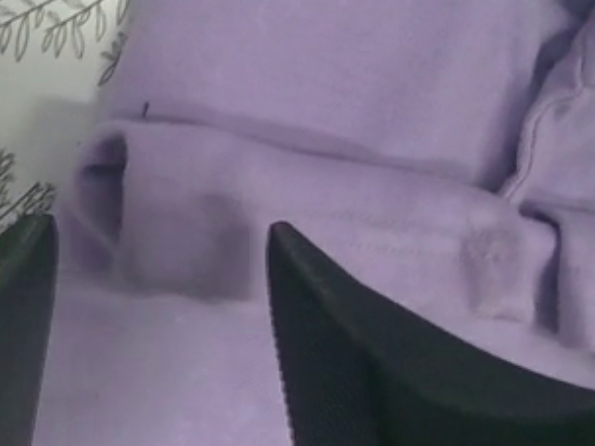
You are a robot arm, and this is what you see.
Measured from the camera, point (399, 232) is 7.2 in away.
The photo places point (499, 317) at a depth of 8.1 in.
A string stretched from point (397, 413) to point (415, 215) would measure 4.7 in.
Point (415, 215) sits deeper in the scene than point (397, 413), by 4.6 in.
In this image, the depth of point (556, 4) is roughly 8.2 in.
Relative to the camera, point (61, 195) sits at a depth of 6.4 in.
